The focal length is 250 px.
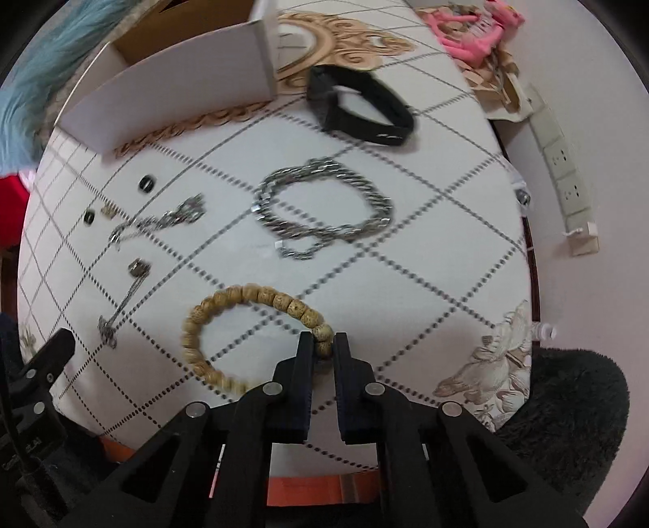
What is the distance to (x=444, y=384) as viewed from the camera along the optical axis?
0.407ft

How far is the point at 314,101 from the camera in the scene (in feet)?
0.414

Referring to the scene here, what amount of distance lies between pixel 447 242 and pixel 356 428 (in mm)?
113

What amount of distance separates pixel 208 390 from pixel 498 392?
0.185 m

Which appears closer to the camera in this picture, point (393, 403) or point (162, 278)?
point (393, 403)

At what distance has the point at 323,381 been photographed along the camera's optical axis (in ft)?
0.413

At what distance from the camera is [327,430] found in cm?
12.2

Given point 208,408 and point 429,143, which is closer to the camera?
point 208,408

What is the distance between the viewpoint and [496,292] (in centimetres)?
12.9

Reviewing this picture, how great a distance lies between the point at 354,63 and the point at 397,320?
19.9 centimetres

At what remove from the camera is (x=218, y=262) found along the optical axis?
13.3 centimetres

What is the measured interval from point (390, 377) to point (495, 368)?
0.074 m

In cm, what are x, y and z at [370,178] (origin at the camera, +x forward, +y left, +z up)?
(13.7, -2.8, 5.7)

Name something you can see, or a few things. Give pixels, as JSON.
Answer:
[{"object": "wooden bead bracelet", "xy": [226, 324]}, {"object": "silver chain", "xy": [325, 207]}]

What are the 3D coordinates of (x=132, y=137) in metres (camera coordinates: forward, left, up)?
(0.141, 0.162, 0.118)

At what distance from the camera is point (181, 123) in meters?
0.145

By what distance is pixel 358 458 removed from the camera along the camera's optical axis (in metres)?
0.120
